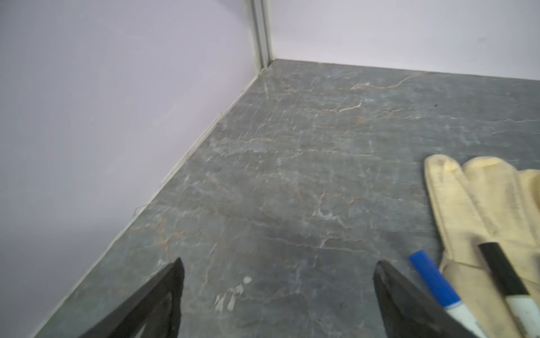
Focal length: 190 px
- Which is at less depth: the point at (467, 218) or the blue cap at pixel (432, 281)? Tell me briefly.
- It's the blue cap at pixel (432, 281).
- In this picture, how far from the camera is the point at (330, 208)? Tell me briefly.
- The camera is 8.3 inches from the point at (330, 208).
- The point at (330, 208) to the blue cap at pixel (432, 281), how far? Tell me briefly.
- That's roughly 3.8 inches.
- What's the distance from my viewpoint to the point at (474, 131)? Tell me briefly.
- Roughly 9.8 inches from the viewpoint.
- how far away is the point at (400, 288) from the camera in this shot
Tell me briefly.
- Approximately 2.9 inches.
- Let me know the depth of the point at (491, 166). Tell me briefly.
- Somewhere near 7.9 inches.
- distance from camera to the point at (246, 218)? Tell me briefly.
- Maybe 8.6 inches.
